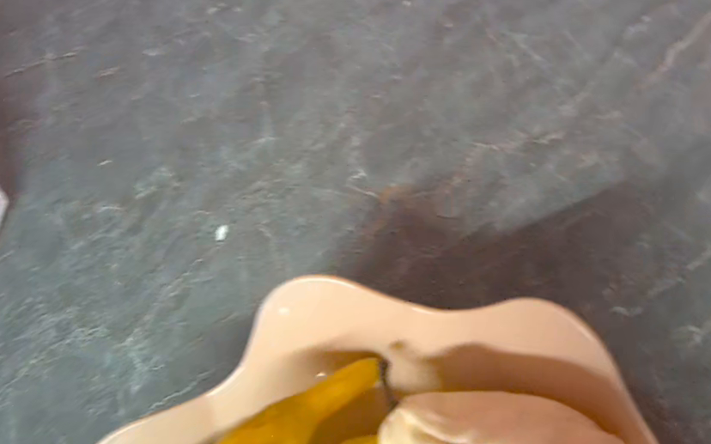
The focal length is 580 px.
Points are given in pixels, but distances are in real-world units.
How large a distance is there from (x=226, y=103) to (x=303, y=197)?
0.08 m

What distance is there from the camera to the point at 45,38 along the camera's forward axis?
44.8 centimetres

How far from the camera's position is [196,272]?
0.33 m

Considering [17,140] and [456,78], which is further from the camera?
[17,140]

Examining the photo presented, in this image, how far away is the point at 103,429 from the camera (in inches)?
13.13

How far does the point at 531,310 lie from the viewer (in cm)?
17.5

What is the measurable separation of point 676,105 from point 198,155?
254 millimetres

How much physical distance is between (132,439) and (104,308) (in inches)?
5.14

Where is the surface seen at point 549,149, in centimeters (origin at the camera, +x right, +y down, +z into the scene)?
(9.0, -3.1, 25.5)

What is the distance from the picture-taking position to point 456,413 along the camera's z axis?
169mm

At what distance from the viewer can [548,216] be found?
9.72 inches

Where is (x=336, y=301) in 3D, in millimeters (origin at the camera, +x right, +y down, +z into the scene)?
(-4, 27, 214)

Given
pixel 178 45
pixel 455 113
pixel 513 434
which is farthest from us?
pixel 178 45

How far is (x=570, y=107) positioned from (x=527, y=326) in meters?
0.12

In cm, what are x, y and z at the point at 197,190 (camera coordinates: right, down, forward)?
(-7.9, -1.6, 34.9)

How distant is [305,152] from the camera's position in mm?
322

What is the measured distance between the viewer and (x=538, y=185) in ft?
0.83

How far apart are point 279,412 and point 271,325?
3.8 cm

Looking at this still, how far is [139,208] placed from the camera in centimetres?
36.5

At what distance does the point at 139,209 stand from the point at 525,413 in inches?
10.56

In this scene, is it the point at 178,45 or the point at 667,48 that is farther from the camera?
the point at 178,45

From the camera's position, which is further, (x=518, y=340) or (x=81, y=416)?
(x=81, y=416)

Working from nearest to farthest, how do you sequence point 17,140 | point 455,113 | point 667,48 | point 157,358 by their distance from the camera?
point 667,48, point 455,113, point 157,358, point 17,140
